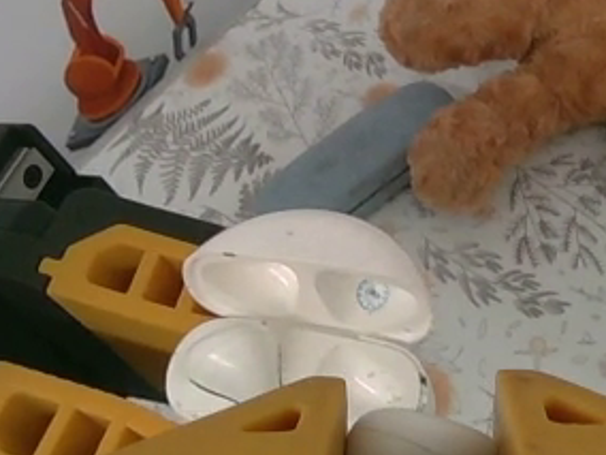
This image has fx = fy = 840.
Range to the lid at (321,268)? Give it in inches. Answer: Roughly 6 in.
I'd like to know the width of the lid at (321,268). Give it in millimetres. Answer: Roughly 21 mm.
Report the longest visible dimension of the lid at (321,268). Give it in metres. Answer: Roughly 0.04 m.
